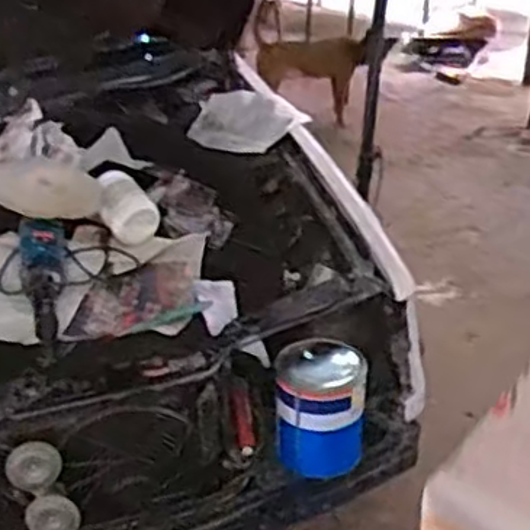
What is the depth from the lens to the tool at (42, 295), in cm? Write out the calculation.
Edges: (53, 221), (47, 364)
True span parallel to the image plane ≈ 27.2 cm
Apparent span = √((53 - 47)² + (364 - 221)²) = 143 px
Focal length ≈ 880 px
Depth = focal length × true span / apparent span = 880 × 27.2 / 143 = 167.4 cm
